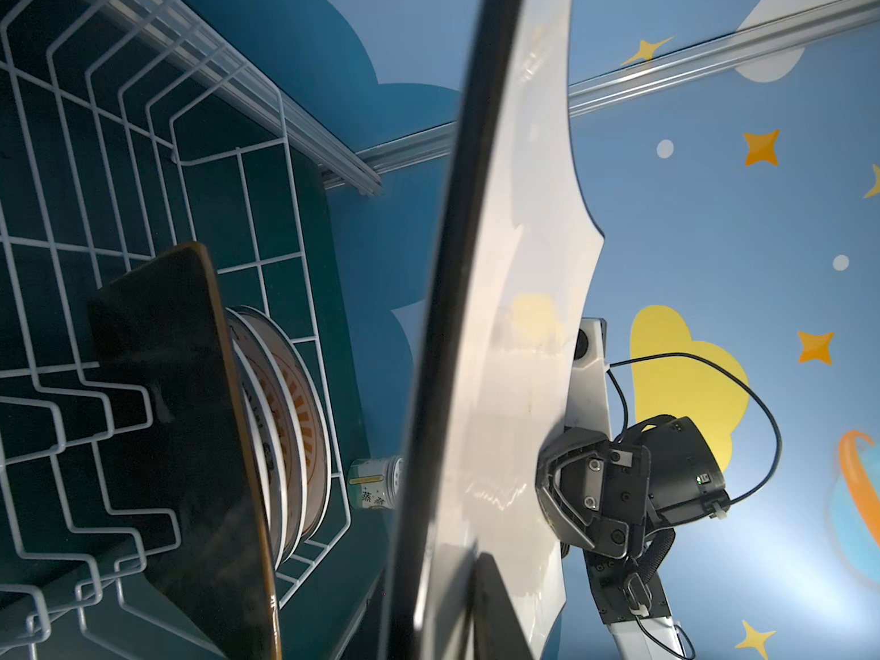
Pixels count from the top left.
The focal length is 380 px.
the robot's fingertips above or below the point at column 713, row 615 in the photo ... above
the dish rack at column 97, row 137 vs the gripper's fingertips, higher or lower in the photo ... higher
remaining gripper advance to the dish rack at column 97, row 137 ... 290 mm
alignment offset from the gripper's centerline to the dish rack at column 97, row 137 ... 264 mm to the left, 99 mm up
